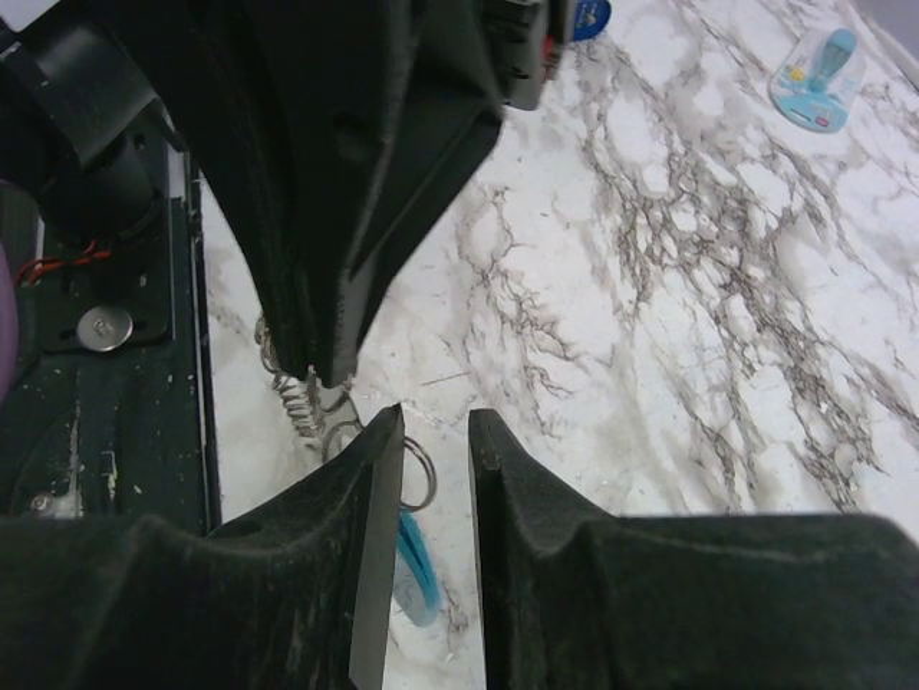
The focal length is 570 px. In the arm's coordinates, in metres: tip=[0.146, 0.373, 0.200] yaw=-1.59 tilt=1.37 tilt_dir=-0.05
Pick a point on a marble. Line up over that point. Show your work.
Marble: pixel (668, 279)
Spot straight below the gripper: (389, 537)
Offset right in the picture ≈ 0.197 m
Offset up in the picture ≈ 0.187 m
Picture right, in the arm's axes = (cos(yaw), sin(yaw)) = (cos(-1.59), sin(-1.59)) = (-0.019, -1.000)
Picture up, in the arm's axes = (-sin(yaw), cos(yaw)) = (1.000, -0.019)
Move = offset right × picture right + offset up × picture up = 0.197 × (-0.019, -1.000) + 0.187 × (1.000, -0.019) = (0.183, -0.201) m
New position = tip + move = (0.146, 0.373) + (0.183, -0.201) = (0.329, 0.172) m
Length of the move = √(0.183² + (-0.201)²) = 0.272 m
Lined up before moving (within 0.02 m)? 0.272 ≥ 0.02, so no
